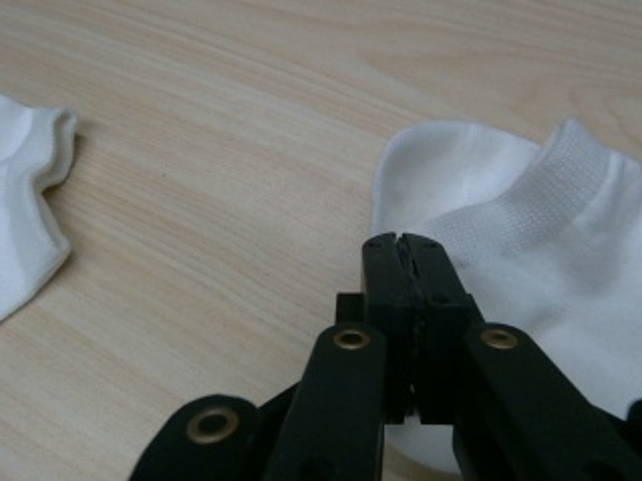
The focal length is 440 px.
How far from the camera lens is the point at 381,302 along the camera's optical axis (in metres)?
0.07

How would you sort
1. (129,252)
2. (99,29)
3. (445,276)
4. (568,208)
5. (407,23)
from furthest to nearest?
(99,29) → (407,23) → (129,252) → (568,208) → (445,276)

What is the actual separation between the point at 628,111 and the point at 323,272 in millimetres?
119

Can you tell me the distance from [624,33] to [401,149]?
11.9 cm

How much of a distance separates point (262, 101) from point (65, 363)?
10.7cm

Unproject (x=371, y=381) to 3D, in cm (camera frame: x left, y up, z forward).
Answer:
(-0.7, -1.9, 6.0)

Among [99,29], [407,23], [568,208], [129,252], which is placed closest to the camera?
[568,208]

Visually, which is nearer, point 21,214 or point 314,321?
point 314,321

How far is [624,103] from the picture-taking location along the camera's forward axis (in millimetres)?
144

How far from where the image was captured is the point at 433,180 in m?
0.12

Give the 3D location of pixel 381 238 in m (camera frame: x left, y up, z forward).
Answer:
(-0.013, 0.000, 0.094)

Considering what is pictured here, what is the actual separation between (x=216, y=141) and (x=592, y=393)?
13.7cm

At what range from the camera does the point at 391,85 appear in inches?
6.34

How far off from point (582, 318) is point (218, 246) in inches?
4.10

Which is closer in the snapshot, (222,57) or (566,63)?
(566,63)

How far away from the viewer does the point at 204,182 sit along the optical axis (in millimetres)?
153

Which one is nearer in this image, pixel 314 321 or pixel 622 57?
pixel 314 321

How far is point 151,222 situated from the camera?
0.15 meters

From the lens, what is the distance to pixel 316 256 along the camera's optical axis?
135mm

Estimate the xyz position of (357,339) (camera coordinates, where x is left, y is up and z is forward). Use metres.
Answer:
(-0.006, -0.016, 0.071)

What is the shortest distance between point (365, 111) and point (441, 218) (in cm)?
6.7

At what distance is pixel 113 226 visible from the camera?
0.15 meters

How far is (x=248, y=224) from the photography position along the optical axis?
0.14 meters
